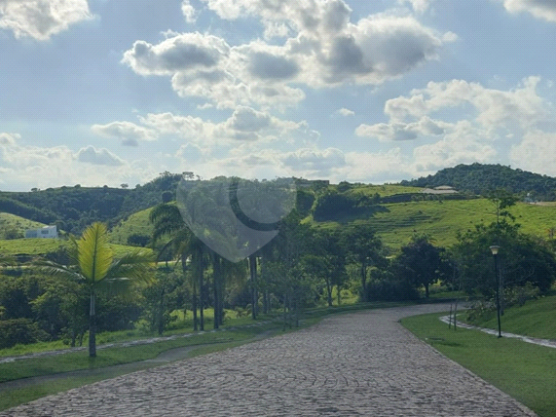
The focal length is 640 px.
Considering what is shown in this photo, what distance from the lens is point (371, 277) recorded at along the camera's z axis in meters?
77.9

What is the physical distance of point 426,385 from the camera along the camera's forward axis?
644 inches

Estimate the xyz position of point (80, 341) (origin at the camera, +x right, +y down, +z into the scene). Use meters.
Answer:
(-11.61, 7.81, 36.91)

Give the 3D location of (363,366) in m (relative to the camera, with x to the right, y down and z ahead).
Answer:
(2.66, 4.94, 20.19)

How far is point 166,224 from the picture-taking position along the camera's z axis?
3854cm

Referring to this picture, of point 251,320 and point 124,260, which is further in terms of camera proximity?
point 251,320

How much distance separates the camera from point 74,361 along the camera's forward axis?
21746mm

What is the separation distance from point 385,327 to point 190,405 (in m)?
29.6

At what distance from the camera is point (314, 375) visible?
58.8ft

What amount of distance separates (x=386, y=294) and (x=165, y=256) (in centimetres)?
3824

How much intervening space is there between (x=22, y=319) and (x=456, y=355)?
2830 centimetres

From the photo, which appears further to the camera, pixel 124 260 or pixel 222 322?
pixel 222 322

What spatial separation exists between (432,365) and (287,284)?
24121 millimetres

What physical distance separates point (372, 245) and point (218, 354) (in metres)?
54.7

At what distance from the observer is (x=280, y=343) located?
99.1 ft

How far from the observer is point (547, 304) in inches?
1580

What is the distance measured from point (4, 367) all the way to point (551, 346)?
2031 centimetres

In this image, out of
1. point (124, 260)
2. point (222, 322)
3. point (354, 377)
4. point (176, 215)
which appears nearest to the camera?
point (354, 377)

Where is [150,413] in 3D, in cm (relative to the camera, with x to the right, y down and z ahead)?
(-255, 409, 1261)

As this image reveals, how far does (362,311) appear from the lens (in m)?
64.4

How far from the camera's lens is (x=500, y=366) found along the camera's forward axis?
20453mm

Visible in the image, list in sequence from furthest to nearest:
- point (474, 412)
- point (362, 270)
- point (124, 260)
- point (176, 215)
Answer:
point (362, 270) → point (176, 215) → point (124, 260) → point (474, 412)

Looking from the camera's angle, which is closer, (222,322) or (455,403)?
(455,403)
